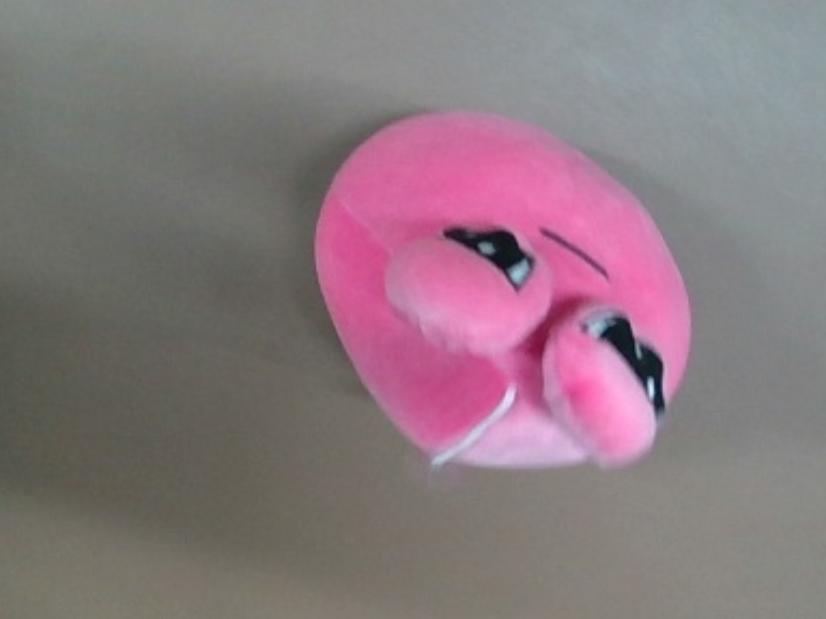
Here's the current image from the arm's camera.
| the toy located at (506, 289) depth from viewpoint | 0.274m |
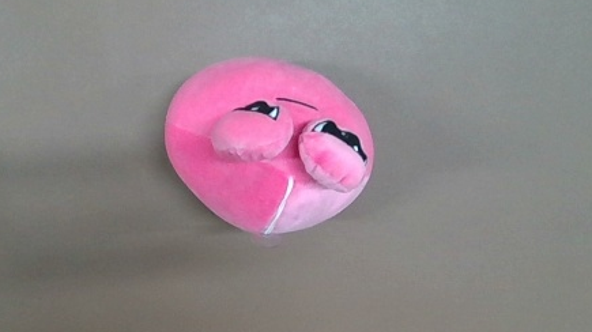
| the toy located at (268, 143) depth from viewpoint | 0.352m |
